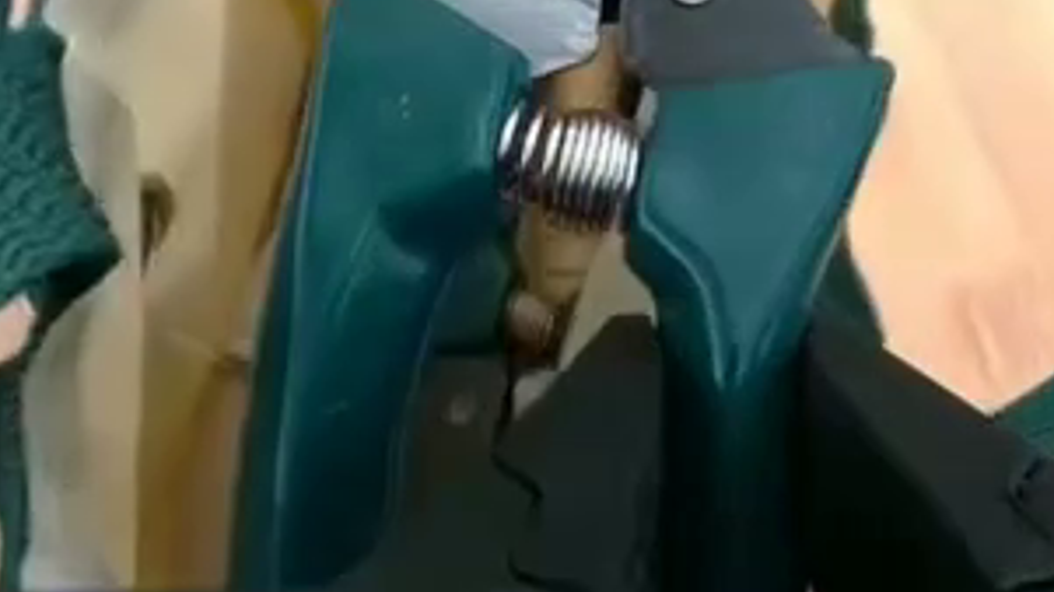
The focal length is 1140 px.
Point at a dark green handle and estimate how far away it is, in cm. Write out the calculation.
Pixel: (418, 78)
Opposite edges: (273, 270), (440, 307)
Apparent size = √((440 - 273)² + (307 - 270)²) = 171 px
Physical size ≈ 1.5 cm
Distance from the camera = focal length × physical size / apparent size = 1140 × 1.5 / 171 = 10.0 cm
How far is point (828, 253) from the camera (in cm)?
9.6
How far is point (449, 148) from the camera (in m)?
0.10
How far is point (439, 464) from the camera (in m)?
0.10
